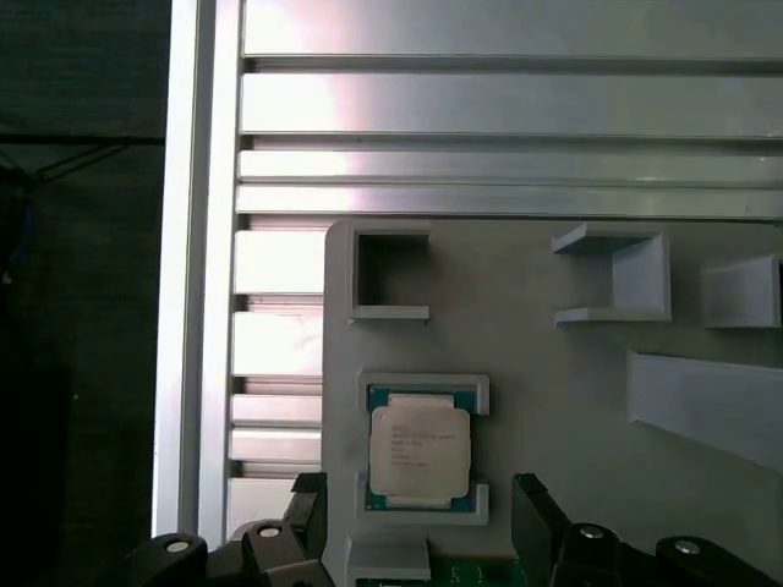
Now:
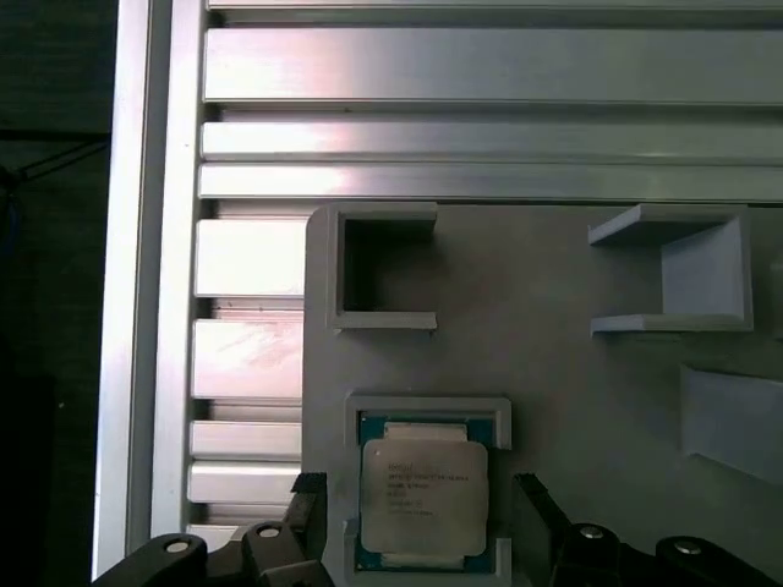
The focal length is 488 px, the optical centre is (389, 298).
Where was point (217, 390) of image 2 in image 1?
[251, 370]
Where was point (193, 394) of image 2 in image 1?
[233, 373]
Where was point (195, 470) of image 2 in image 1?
[235, 434]
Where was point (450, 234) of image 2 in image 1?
[441, 243]
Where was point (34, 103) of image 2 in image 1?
[49, 106]
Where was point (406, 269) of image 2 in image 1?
[406, 272]
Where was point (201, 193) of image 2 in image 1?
[238, 209]
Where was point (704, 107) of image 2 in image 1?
[650, 139]
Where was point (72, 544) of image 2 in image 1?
[88, 529]
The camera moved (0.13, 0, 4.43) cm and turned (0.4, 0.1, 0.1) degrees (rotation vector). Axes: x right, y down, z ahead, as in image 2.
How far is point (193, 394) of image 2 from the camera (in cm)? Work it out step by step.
Same point in image 1: (233, 373)
Lens distortion: small
With the camera's turn undone = (233, 373) rotated by (-0.4, -0.1, -0.1) degrees = (232, 377)
Parallax in x = 232 - 193 = 39 px
Pixels from centre = 232 - 389 = -157 px
Depth = (focal length * move right - pixels from centre * move ahead) / parallax = (488 * 0.13 - (-157) * 4.43) / 39 = (63.44 - (-695.51)) / 39 = 758.95 / 39 = 19.5 cm
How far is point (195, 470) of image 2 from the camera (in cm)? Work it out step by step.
Same point in image 1: (235, 434)
Lens distortion: small
With the camera's turn undone = (235, 434) rotated by (-0.4, -0.1, -0.1) degrees = (234, 438)
Parallax in x = 234 - 195 = 39 px
Pixels from centre = 234 - 389 = -155 px
Depth = (focal length * move right - pixels from centre * move ahead) / parallax = (488 * 0.13 - (-155) * 4.43) / 39 = (63.44 - (-686.65)) / 39 = 750.09 / 39 = 19.2 cm
